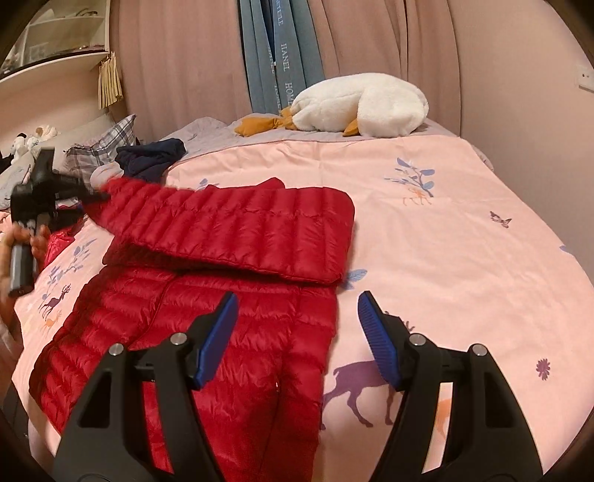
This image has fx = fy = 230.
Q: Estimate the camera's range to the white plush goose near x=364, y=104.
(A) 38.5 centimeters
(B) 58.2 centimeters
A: B
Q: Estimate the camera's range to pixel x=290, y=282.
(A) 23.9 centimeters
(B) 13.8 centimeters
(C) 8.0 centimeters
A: A
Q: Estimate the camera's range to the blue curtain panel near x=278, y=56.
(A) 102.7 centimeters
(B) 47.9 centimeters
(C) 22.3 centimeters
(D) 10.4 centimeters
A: A
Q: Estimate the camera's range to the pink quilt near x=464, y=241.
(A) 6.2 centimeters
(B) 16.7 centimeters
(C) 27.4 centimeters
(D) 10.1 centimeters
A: C
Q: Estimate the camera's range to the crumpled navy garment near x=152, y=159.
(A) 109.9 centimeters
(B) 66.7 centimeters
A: B
